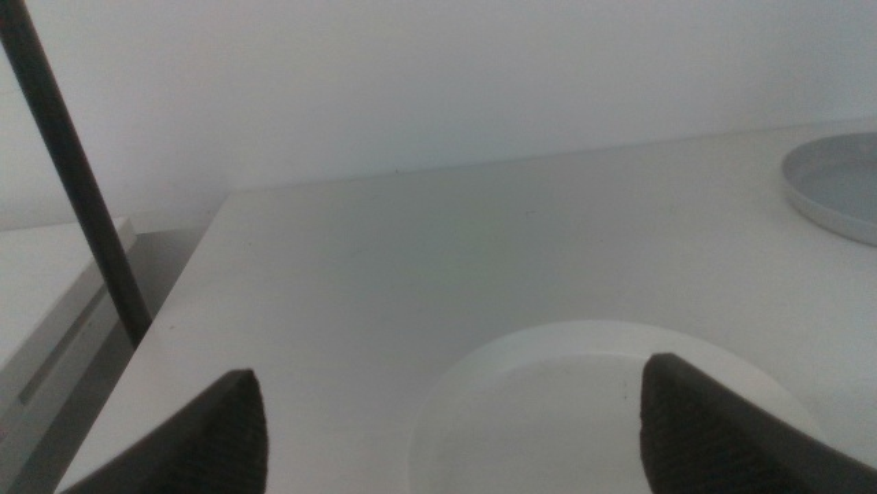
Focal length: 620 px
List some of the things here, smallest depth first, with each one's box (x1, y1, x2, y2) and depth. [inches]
white plate: [408, 321, 822, 494]; 13.0 in
black pole: [0, 0, 151, 346]; 13.9 in
gray round tray: [782, 133, 877, 246]; 21.0 in

